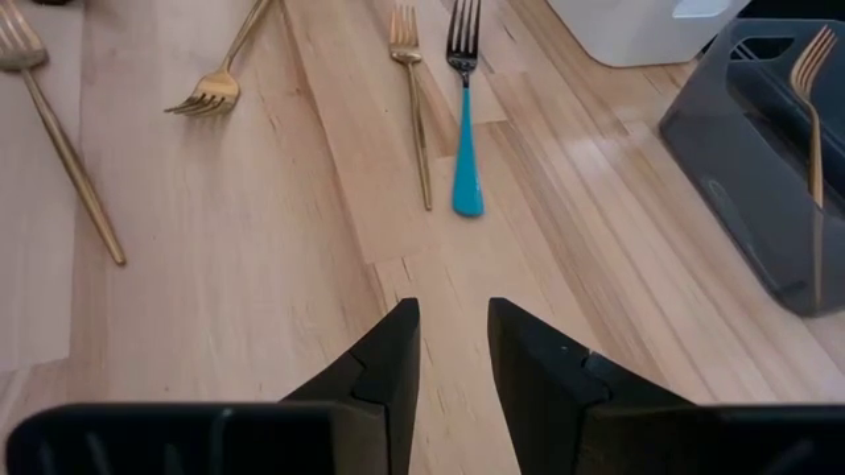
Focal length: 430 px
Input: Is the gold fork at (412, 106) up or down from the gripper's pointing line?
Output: up
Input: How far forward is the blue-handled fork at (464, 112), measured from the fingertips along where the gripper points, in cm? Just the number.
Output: 22.4
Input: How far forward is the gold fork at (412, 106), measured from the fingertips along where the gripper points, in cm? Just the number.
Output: 22.4
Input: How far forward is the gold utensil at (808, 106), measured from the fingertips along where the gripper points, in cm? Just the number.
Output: 22.9
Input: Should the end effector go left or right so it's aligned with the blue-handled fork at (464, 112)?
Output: right
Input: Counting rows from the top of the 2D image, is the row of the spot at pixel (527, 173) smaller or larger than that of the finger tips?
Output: smaller
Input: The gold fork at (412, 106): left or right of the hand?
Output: left
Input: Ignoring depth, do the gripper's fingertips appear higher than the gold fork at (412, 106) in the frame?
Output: no
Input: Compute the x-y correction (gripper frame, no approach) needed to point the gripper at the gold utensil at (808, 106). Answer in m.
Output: right: 0.271, then up: 0.038
